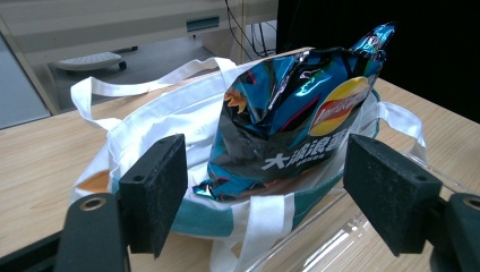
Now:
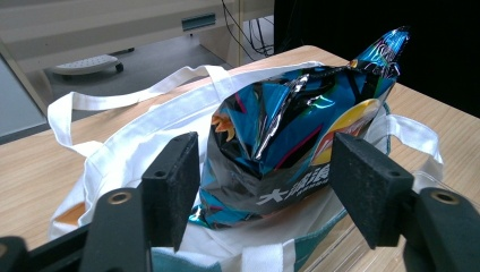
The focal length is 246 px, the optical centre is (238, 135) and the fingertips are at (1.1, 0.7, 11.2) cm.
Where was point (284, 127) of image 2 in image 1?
[290, 94]
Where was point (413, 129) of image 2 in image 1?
[400, 115]
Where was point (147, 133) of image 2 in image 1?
[160, 115]
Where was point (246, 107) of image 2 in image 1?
[257, 79]
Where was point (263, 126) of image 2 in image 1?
[272, 92]
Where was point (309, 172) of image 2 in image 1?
[308, 143]
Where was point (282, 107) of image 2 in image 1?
[288, 73]
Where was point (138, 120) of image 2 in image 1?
[152, 103]
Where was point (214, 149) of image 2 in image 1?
[226, 121]
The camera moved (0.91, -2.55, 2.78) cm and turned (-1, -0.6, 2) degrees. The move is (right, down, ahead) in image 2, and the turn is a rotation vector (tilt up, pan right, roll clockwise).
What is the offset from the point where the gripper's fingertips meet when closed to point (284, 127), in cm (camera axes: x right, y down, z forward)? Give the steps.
Match in image 1: (290, 94)
Lens distortion: small
With the camera's turn undone = (290, 94) rotated by (1, 0.6, -2) degrees = (291, 88)
Shift in y = 88 - 127 = -39 px
Pixels from centre = 88 - 135 = -47 px
Depth = (focal length * move down - pixels from centre * move ahead) / shift = (246 * (-2.55) - (-47) * 2.78) / (-39) = (-627.3 - (-130.66)) / (-39) = -496.64 / (-39) = 12.7 cm
Right of the camera = (x - centre x) * depth / focal length = (284 - 238) * 12.7 / 246 = 2.4 cm
Down from the camera = (y - centre y) * depth / focal length = (127 - 135) * 12.7 / 246 = -0.4 cm
Offset = (right, down, depth) - fingertips = (2.4, -0.4, 12.7) - (1.1, 0.7, 11.2) = (1.3, -1.1, 1.5) cm
If I closed now, would that point be between the fingertips? no
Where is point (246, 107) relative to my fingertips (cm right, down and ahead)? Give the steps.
Match in image 1: (257, 79)
Lens distortion: small
With the camera's turn undone = (257, 79) rotated by (1, 0.6, -2) degrees = (258, 74)
Shift in y = 74 - 107 = -33 px
Pixels from centre = 74 - 135 = -61 px
Depth = (focal length * move down - pixels from centre * move ahead) / shift = (246 * (-2.55) - (-61) * 2.78) / (-33) = (-627.3 - (-169.58)) / (-33) = -457.72 / (-33) = 13.9 cm
Right of the camera = (x - centre x) * depth / focal length = (246 - 238) * 13.9 / 246 = 0.5 cm
Down from the camera = (y - centre y) * depth / focal length = (107 - 135) * 13.9 / 246 = -1.6 cm
Offset = (right, down, depth) - fingertips = (0.5, -1.6, 13.9) - (1.1, 0.7, 11.2) = (-0.6, -2.3, 2.7) cm
If I closed now, would that point be between the fingertips? no
